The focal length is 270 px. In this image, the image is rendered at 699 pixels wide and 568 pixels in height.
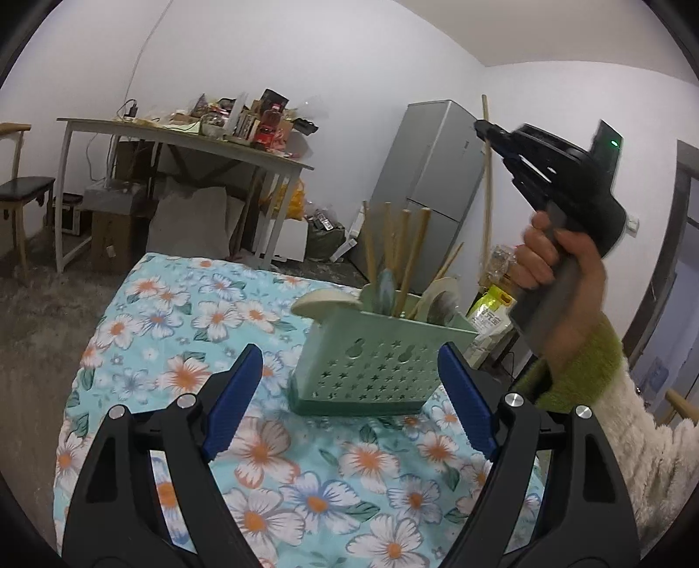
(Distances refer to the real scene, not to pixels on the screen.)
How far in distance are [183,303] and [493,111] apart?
114.43 inches

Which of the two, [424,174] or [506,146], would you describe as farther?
[424,174]

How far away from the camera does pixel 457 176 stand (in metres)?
1.938

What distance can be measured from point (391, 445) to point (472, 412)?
218mm

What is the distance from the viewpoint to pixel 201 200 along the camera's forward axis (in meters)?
1.260

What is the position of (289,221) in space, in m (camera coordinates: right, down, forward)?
(-0.431, -0.399, 1.841)

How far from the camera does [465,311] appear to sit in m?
2.080

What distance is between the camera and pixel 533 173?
0.675 feet

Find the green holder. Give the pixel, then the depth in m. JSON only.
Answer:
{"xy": [376, 363], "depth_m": 0.256}

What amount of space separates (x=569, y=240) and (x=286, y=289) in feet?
1.384

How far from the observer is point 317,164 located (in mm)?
2142

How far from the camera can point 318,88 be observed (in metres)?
1.834

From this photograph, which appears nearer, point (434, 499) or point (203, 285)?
point (434, 499)

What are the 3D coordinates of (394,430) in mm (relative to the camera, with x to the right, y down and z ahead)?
(52, 179, 276)

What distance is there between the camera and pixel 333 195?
2.298m

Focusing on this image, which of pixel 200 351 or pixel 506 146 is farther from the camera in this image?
pixel 200 351

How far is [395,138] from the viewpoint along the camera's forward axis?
2220 mm

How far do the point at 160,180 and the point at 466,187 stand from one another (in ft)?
7.954
